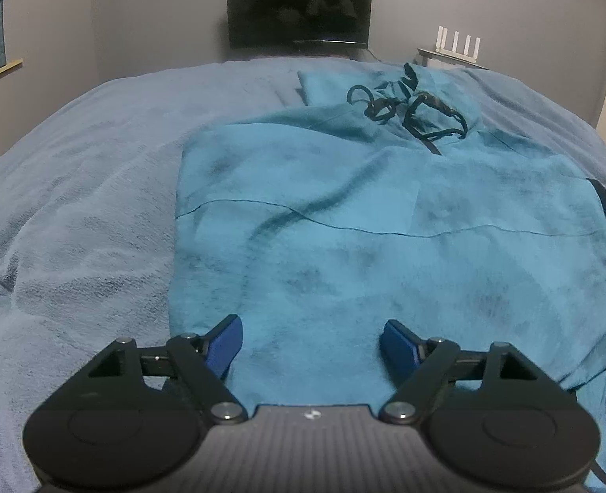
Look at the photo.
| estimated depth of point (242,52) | 63.1in |
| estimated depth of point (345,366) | 5.7in |
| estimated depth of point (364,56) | 60.6in |
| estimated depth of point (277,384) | 5.2in |
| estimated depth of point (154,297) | 7.1in |
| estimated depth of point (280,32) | 54.5in |
